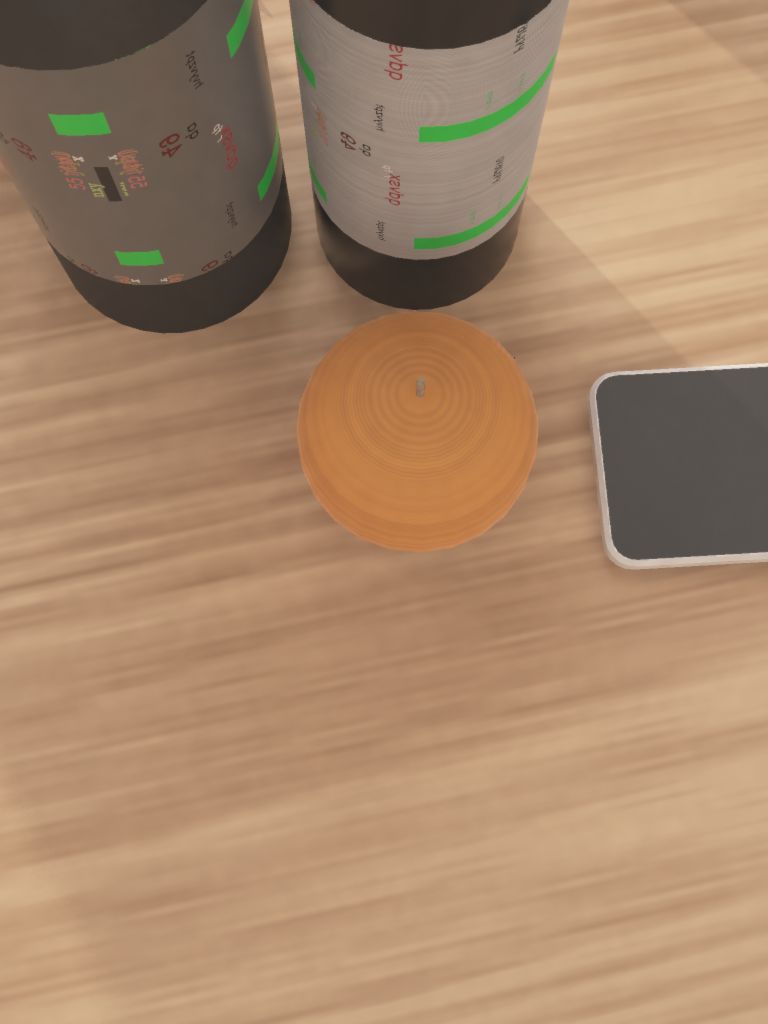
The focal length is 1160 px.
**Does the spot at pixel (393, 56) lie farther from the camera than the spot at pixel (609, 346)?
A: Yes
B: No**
B

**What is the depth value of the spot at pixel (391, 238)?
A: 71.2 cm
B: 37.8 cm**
B

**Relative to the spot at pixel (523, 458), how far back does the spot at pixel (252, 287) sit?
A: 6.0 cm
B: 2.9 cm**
A

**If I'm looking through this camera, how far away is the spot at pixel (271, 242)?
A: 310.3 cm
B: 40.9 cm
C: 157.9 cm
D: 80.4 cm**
B

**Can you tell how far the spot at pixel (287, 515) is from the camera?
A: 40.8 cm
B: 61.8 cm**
A

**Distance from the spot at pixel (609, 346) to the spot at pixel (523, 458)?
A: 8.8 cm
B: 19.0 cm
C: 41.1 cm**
A

